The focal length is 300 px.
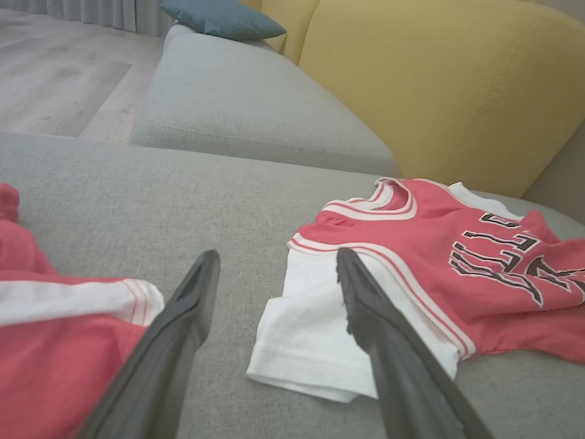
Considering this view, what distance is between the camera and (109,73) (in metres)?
1.667

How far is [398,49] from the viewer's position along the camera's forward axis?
31.03 inches

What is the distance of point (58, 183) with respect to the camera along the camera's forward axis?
9.58 inches

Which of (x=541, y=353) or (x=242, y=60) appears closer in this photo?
(x=541, y=353)

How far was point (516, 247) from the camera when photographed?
29.5 centimetres

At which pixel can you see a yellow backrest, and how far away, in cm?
[453, 78], 61.6 cm

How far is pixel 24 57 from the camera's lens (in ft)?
5.081

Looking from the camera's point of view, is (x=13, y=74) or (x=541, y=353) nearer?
(x=541, y=353)

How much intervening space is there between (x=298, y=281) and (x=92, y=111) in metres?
1.402

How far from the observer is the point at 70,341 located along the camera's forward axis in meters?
0.119

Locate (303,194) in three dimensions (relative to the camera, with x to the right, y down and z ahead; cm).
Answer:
(1.1, -2.7, 32.8)

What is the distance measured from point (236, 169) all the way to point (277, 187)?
0.181ft

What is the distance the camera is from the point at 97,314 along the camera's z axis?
0.130 m

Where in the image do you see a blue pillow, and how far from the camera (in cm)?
(222, 19), 136.9 cm

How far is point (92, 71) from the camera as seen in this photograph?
1.624m

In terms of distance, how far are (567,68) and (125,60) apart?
232.8 centimetres

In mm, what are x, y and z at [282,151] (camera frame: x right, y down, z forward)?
(-19, -127, 564)

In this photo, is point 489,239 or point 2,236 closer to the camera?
point 2,236

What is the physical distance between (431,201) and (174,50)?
3.117 feet
